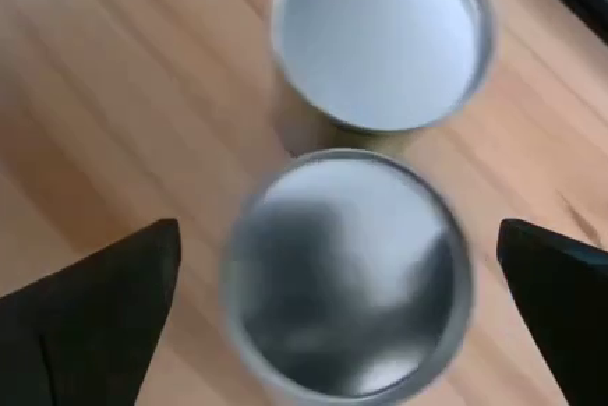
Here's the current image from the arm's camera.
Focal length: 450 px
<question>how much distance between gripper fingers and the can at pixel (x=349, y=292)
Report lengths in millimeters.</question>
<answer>20</answer>
